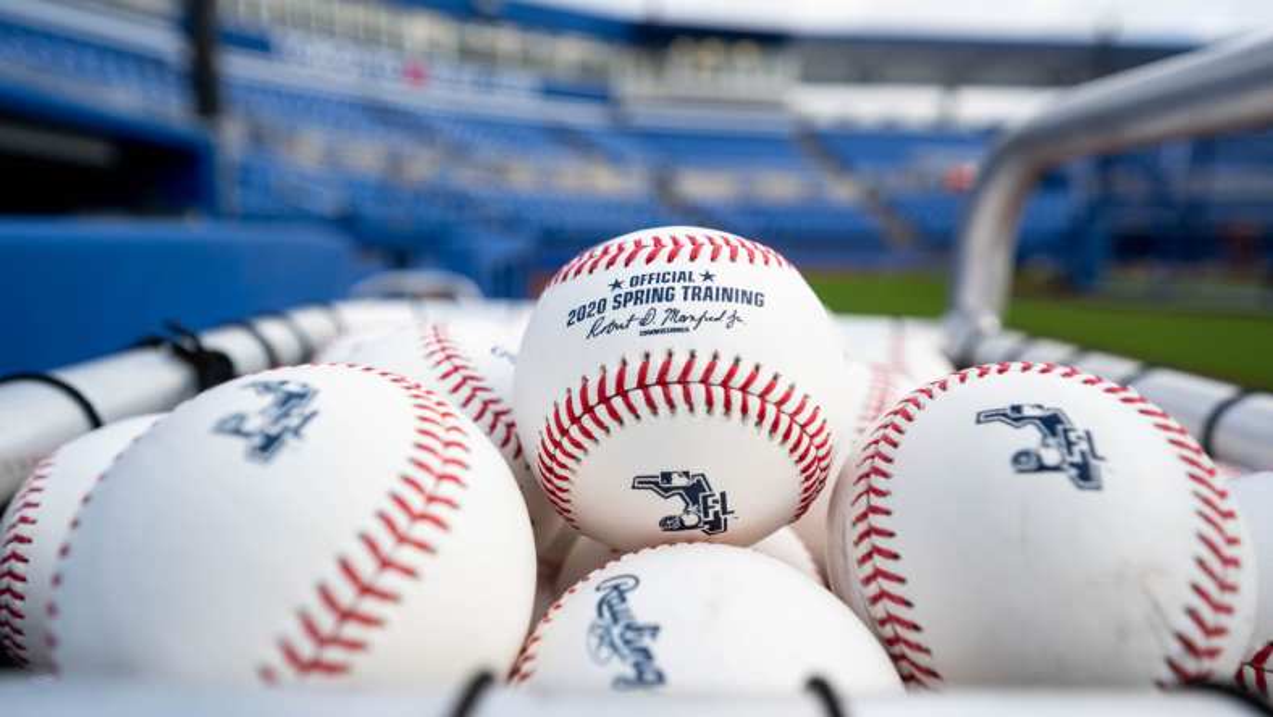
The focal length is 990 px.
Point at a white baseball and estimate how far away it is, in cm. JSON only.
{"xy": [298, 540], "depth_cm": 14.5}
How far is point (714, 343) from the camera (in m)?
0.196
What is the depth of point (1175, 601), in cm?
15.7
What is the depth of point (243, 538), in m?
0.143
